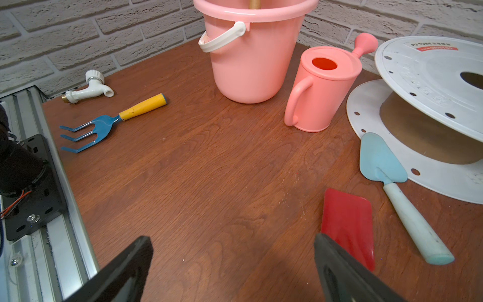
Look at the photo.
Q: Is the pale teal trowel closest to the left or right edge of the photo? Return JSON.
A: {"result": "right"}
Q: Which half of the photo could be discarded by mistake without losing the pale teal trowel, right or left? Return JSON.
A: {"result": "left"}
